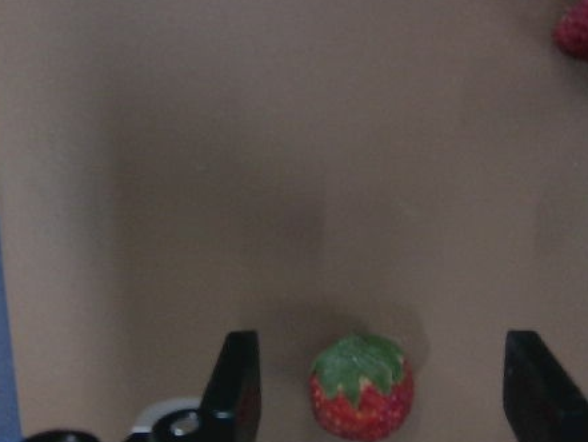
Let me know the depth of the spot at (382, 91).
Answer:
Its depth is about 173 mm.
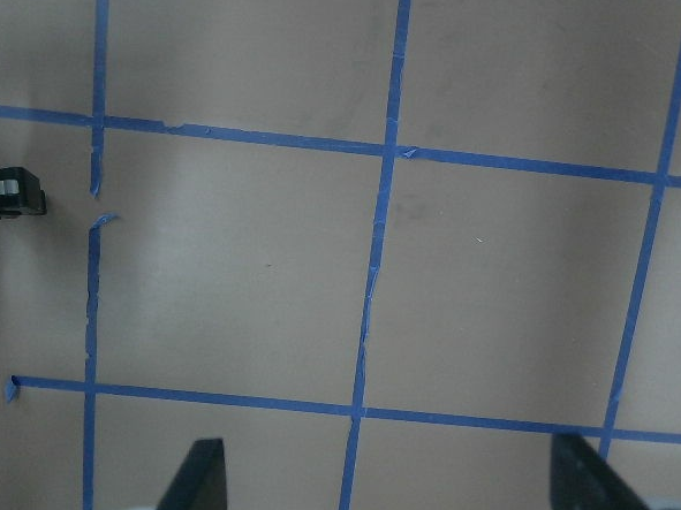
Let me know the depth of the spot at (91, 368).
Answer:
Its depth is about 482 mm.
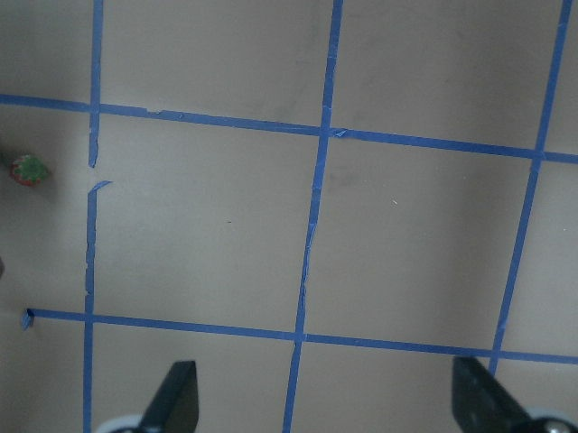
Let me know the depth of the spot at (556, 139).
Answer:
Its depth is about 453 mm.
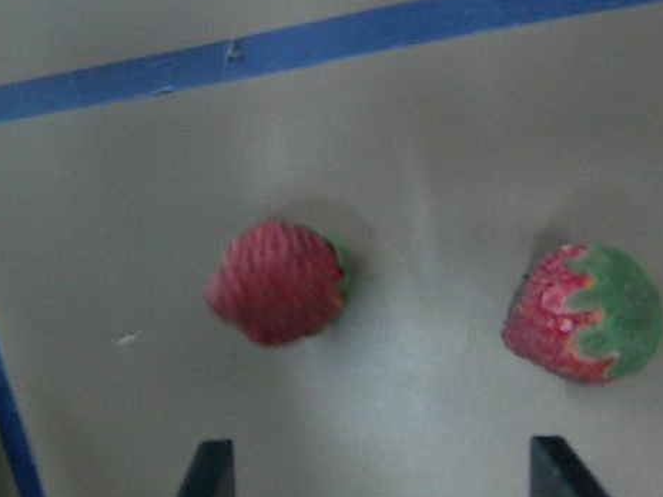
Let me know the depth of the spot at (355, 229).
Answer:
Its depth is about 184 mm.
